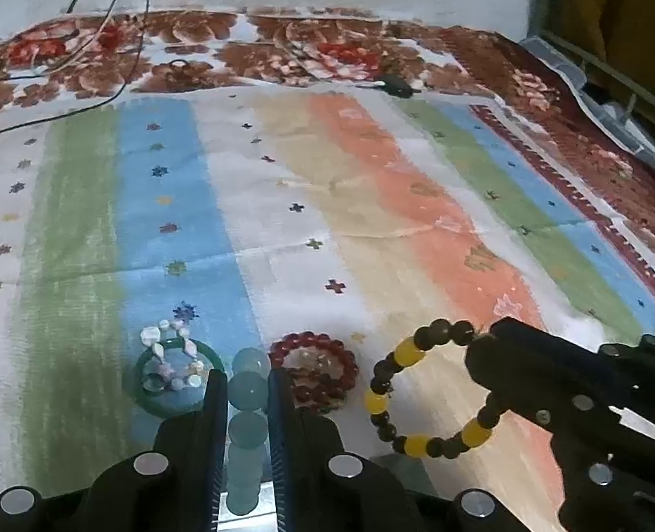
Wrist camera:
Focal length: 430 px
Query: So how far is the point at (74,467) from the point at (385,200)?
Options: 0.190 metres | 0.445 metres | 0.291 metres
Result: 0.445 metres
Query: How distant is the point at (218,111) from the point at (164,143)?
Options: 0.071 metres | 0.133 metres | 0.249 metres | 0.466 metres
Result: 0.133 metres
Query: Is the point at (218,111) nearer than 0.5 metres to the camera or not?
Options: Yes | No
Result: No
